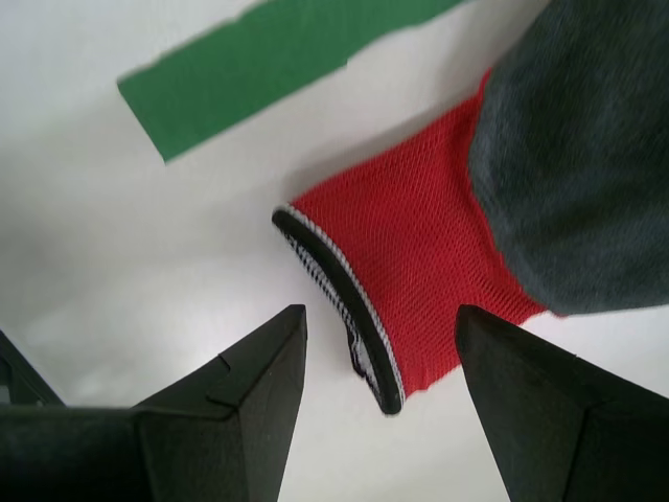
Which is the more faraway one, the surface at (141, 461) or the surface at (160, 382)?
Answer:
The surface at (160, 382).
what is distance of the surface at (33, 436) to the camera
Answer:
3.4 cm.
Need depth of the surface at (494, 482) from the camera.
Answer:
19.4 cm.
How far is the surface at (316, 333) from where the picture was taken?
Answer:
15.6 cm.
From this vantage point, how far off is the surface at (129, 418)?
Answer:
3.3 cm.
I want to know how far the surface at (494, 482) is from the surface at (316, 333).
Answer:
12.1 cm.
